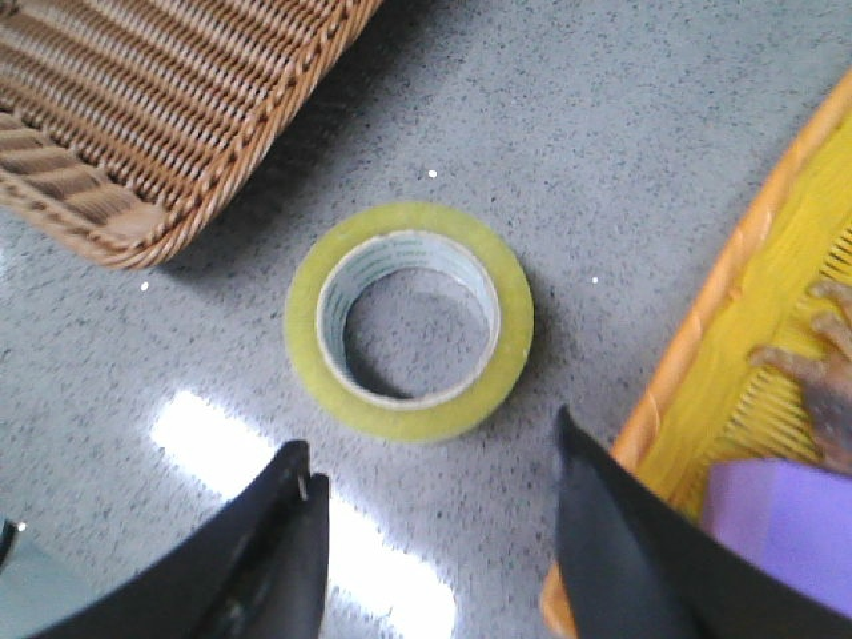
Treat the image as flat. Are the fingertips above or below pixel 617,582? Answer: above
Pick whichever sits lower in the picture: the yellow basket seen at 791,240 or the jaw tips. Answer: the jaw tips
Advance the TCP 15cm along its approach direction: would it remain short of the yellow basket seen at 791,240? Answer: yep
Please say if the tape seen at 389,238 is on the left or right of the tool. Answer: left
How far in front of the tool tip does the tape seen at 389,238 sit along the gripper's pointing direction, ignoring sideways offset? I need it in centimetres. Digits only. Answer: 19.5
